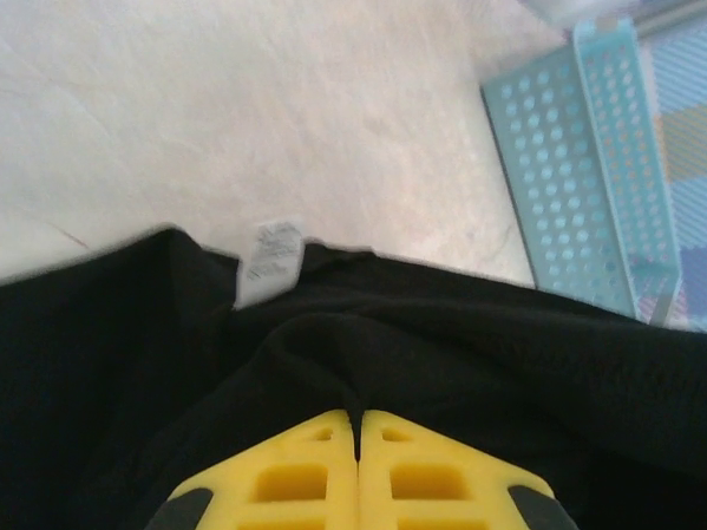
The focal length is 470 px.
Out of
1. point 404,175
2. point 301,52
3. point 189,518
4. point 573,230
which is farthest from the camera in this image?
point 573,230

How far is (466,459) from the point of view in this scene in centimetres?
7.0

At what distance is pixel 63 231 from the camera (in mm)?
165

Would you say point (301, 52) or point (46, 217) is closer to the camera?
point (46, 217)

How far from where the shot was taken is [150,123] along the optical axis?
0.626 feet

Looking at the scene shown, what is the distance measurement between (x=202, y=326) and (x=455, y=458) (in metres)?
0.113

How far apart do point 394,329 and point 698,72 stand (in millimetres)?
659

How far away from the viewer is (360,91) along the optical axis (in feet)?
0.939

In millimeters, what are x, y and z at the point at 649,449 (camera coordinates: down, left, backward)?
(37, -60, -93)

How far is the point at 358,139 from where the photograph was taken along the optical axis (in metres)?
0.280

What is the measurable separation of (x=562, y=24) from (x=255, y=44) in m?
0.508

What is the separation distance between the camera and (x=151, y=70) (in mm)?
193

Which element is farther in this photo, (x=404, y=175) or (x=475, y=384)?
(x=404, y=175)

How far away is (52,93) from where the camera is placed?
0.544 ft

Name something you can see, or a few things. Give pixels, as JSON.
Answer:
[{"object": "white label", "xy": [270, 248]}]

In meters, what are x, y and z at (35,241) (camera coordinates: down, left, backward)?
(-0.008, 0.109, -0.158)

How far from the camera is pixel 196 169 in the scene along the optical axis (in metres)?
0.203

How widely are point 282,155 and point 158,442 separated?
0.482 feet
